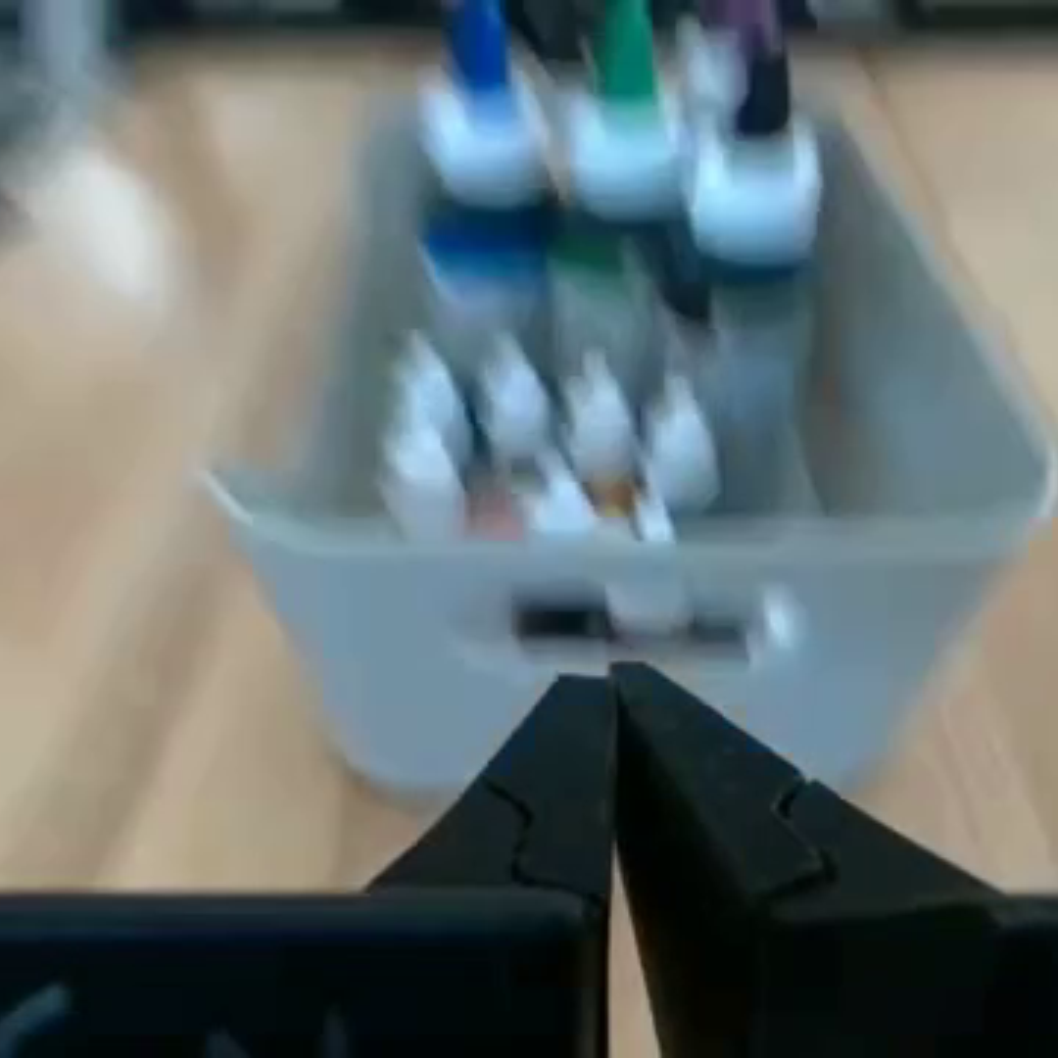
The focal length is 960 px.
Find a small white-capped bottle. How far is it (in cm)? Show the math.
Position in the image: (515, 401)
Opposite edges: (515, 342), (515, 459)
Size in the image = 459 - 342 = 117 px
Actual size ≈ 3.2 cm
Distance from the camera = focal length · actual size / size in the image = 960 · 3.2 / 117 = 26.3 cm
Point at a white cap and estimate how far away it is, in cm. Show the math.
Position in the image: (677, 456)
Opposite edges: (681, 377), (681, 509)
Size in the image = 509 - 377 = 132 px
Actual size ≈ 3.4 cm
Distance from the camera = focal length · actual size / size in the image = 960 · 3.4 / 132 = 24.7 cm
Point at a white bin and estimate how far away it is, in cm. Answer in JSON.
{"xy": [847, 574], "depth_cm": 14.6}
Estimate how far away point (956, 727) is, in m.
0.207
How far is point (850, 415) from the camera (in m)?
0.236
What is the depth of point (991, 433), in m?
0.168
